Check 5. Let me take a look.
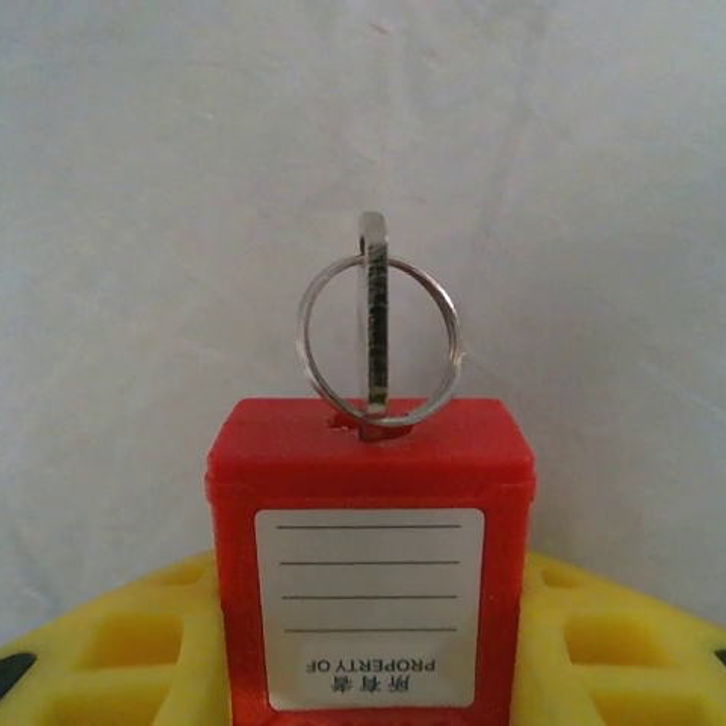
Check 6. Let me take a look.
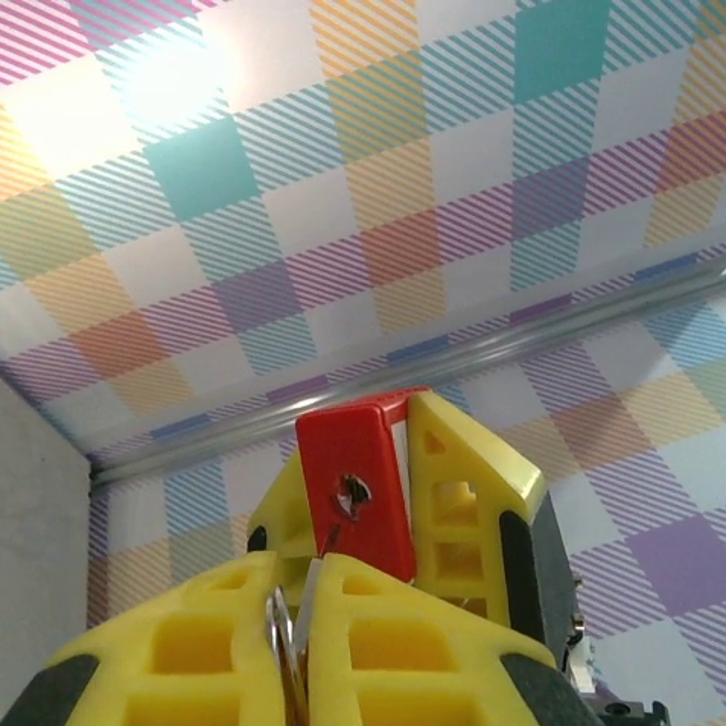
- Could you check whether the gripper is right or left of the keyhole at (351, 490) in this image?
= left
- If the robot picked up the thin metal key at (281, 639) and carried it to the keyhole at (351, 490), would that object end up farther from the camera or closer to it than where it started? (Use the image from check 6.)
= farther
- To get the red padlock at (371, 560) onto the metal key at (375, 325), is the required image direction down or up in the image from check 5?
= up
